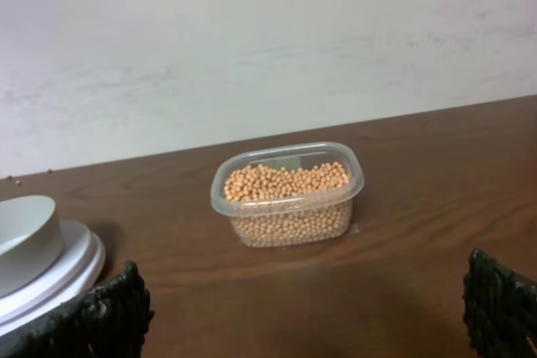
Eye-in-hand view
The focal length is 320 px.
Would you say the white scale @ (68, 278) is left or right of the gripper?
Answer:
left
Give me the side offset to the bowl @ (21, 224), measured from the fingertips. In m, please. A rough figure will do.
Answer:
left 0.31 m
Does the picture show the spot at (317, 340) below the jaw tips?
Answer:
yes
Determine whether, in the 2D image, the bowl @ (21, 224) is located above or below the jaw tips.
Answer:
above
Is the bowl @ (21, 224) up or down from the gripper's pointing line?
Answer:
down
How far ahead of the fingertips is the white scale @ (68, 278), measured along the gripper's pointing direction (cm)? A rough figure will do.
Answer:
17 cm
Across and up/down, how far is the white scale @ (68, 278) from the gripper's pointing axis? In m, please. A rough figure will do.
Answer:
left 0.22 m, then down 0.15 m
